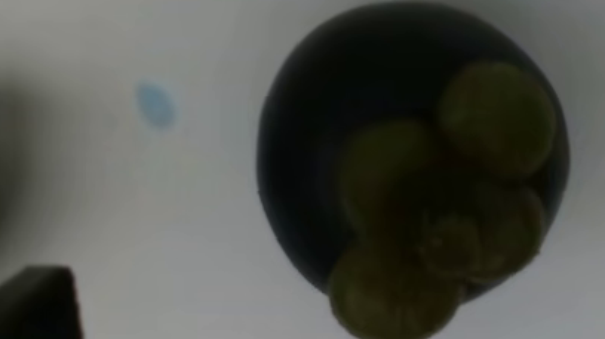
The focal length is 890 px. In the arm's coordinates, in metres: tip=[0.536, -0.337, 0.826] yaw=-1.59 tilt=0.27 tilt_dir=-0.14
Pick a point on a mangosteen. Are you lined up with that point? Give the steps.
Mangosteen: at (408, 163)
Where the gripper would land: (411, 229)
Error right in the picture ~ 0.000 m
Error up in the picture ~ 0.010 m
Picture right, in the arm's axes = (cos(yaw), sin(yaw)) = (cos(-1.59), sin(-1.59)) = (-0.019, -1.000)
Picture up, in the arm's axes = (-sin(yaw), cos(yaw)) = (1.000, -0.019)
Move = error right * picture right + error up * picture up = 0.000 * (-0.019, -1.000) + 0.010 * (1.000, -0.019) = (0.010, 0.000) m
New position = tip + move = (0.536, -0.337) + (0.010, 0.000) = (0.546, -0.337) m
Length of the move = sqrt(0.010**2 + 0.000**2) = 0.010 m
Lined up (within 0.02 m)? 0.010 < 0.02, so yes
